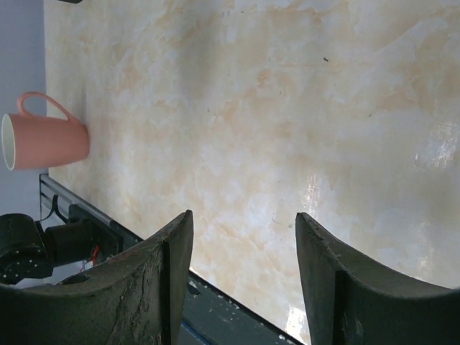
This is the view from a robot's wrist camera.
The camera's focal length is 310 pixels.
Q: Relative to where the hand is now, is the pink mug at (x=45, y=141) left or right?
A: left
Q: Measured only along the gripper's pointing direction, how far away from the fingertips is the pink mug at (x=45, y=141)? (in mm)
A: 247
